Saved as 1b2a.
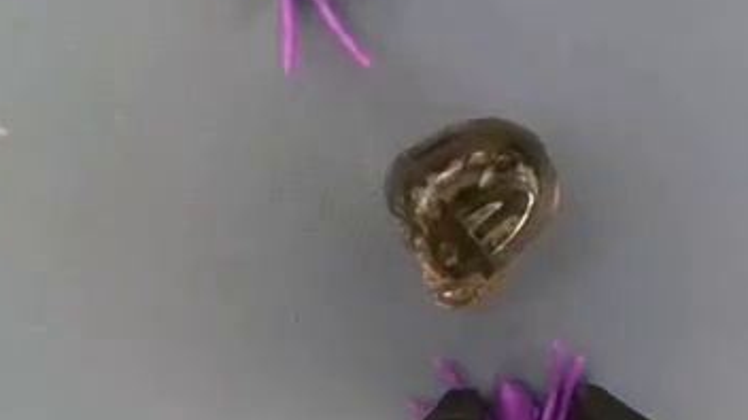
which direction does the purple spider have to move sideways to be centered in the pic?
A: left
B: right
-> A
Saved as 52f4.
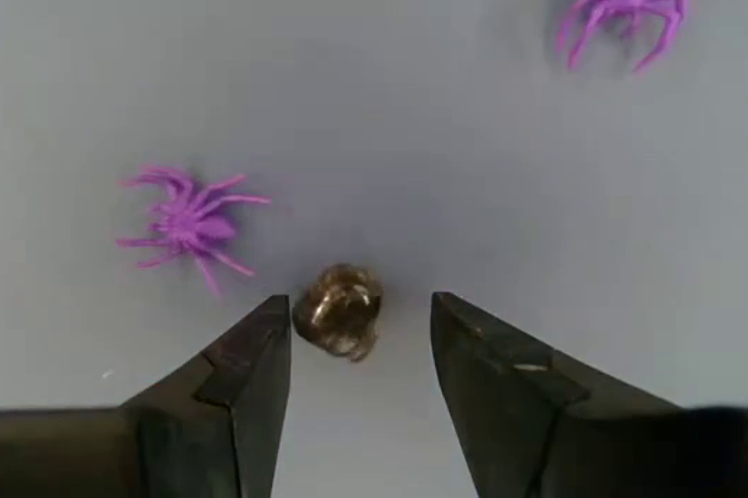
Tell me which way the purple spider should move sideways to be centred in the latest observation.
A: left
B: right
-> B
